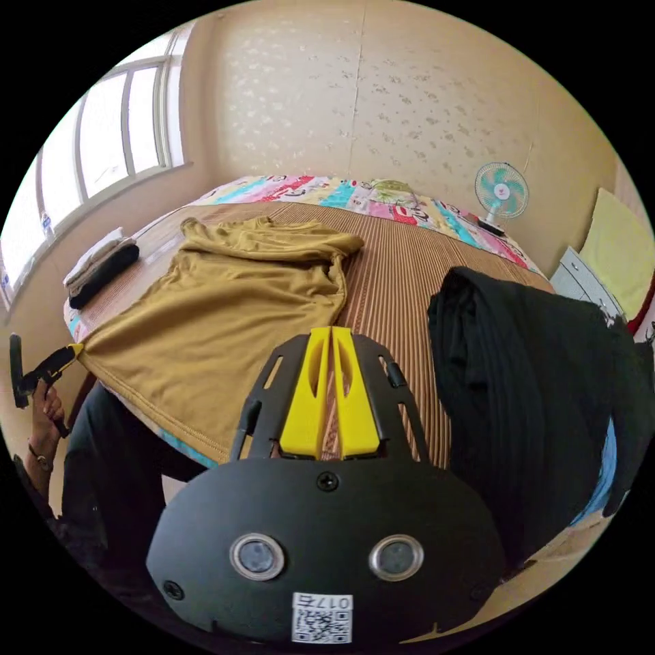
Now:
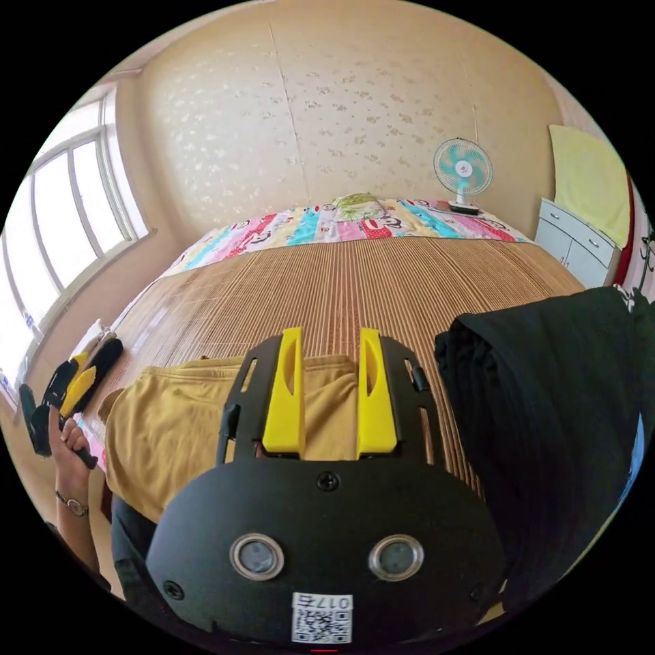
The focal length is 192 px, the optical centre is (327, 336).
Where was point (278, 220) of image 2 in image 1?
[314, 182]
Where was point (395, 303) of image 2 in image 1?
[403, 273]
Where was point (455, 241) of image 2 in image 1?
[472, 248]
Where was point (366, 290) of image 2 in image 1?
[380, 257]
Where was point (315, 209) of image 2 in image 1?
[352, 183]
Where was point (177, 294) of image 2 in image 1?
[201, 223]
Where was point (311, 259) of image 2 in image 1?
[338, 223]
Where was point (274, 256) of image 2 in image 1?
[304, 210]
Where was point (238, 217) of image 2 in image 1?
[276, 170]
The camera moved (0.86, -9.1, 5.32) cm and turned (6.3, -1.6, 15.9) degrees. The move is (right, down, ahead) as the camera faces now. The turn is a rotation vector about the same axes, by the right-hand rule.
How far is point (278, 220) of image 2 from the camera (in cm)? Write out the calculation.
In image 1: (314, 182)
Lens distortion: too large to triangulate
Depth ≈ 124.1 cm
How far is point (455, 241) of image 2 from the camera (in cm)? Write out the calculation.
In image 1: (472, 248)
Lens distortion: too large to triangulate
Depth ≈ 67.9 cm
